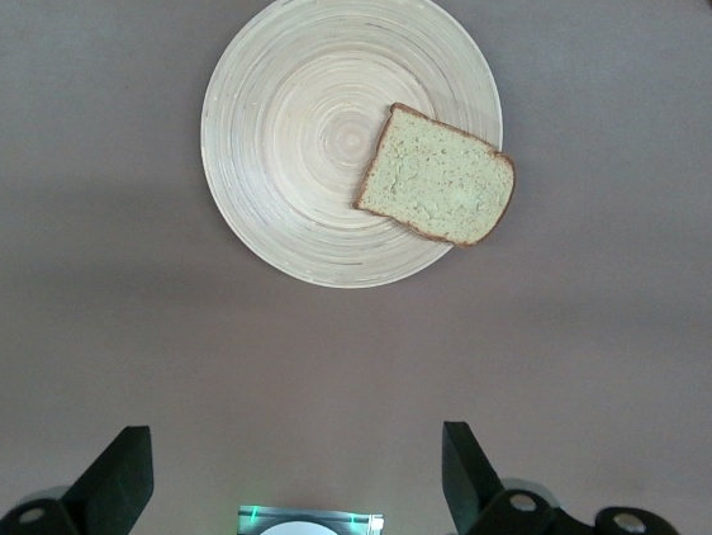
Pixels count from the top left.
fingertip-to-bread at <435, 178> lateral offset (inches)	4.5 to the right
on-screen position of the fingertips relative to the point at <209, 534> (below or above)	above
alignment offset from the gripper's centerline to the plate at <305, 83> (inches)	0.6 to the left, 7.9 up
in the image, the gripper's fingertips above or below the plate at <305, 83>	below
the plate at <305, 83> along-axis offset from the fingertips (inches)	14.0
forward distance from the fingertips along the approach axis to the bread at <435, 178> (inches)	13.4
